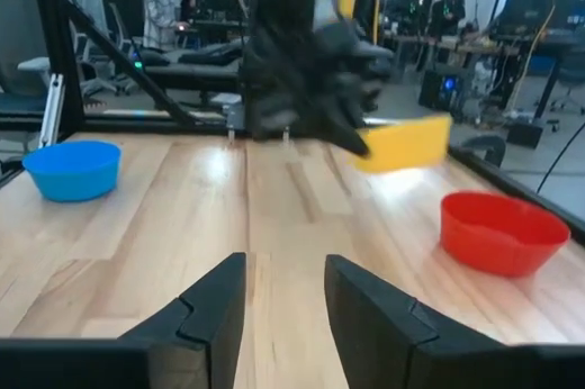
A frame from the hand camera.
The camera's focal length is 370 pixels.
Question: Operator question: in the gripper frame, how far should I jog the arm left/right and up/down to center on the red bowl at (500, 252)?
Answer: It's 224 mm right and 112 mm down.

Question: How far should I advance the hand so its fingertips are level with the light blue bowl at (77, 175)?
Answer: Something like 332 mm.

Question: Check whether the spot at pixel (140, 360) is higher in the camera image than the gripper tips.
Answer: No.

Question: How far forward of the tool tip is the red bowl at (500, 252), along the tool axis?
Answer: Looks like 217 mm.

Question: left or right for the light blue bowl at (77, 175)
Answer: I'm going with left.

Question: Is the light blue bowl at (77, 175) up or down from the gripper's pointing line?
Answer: Move the gripper down.

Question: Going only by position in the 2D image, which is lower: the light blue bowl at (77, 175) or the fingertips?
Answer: The fingertips are lower in the 2D image.

